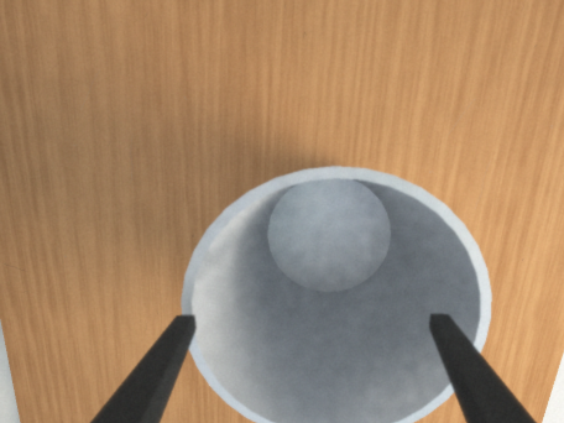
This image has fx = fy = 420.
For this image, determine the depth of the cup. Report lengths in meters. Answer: 0.192 m
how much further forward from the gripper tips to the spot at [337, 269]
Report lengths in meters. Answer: 0.075 m
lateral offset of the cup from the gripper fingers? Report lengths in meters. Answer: 0.009 m right
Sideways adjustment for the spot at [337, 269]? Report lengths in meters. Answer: 0.011 m right
